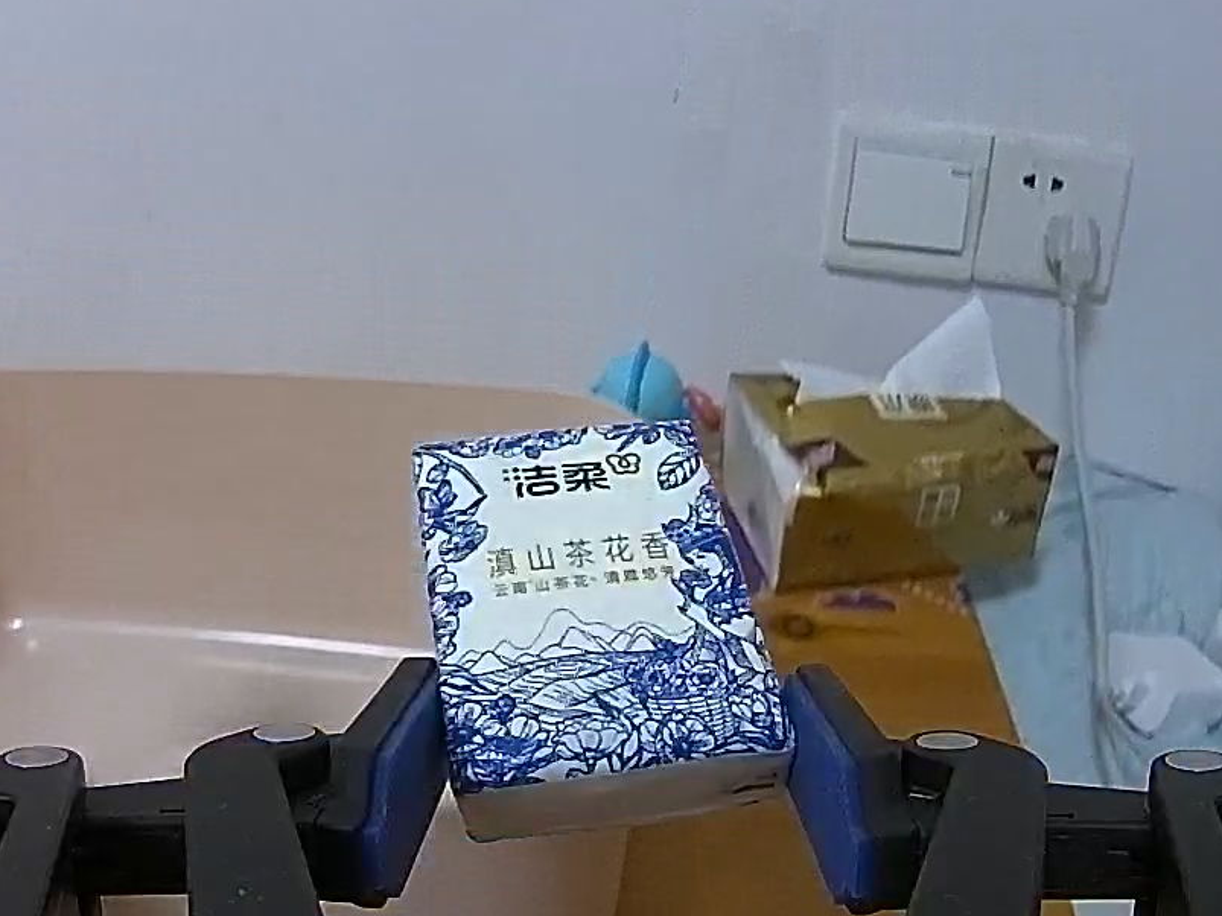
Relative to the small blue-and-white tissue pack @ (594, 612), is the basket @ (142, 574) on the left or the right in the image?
left
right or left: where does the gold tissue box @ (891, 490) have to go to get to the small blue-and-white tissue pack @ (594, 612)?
left
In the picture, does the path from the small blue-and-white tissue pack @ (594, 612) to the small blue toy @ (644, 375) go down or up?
up
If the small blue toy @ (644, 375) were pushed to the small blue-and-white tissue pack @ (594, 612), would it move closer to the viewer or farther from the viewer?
closer
